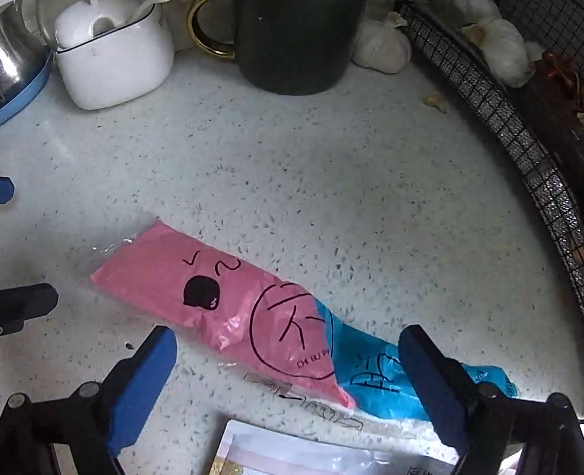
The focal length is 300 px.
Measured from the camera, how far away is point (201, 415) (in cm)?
9.5

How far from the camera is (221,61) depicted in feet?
0.582

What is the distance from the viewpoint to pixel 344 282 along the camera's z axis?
12.0cm

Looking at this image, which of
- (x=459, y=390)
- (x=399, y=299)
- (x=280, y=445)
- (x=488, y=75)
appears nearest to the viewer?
(x=459, y=390)

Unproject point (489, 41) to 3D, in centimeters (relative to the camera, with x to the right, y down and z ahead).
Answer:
(13.4, -13.4, 12.9)

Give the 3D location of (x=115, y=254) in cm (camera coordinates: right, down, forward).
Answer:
(-8.2, 0.7, 11.8)

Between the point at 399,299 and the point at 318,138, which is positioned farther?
the point at 318,138

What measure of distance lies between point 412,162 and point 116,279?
161mm

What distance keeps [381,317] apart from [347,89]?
0.140 metres

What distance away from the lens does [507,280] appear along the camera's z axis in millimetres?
124

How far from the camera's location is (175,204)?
0.131 meters

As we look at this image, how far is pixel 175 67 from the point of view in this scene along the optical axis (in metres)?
0.175

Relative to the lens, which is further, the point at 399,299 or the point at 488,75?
the point at 488,75

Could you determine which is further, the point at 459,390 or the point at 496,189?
the point at 496,189

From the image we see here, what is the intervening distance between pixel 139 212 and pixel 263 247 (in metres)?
0.065

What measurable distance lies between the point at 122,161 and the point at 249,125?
75 mm

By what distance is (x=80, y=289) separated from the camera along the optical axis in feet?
0.364

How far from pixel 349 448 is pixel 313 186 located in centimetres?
11.8

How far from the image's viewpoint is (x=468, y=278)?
0.123m

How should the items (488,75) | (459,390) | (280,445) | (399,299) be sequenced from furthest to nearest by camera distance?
(488,75), (399,299), (280,445), (459,390)

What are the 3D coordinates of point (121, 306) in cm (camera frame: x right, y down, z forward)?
(-7.5, 3.0, 11.0)

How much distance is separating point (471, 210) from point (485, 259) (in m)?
0.029

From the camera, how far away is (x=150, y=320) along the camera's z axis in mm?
109
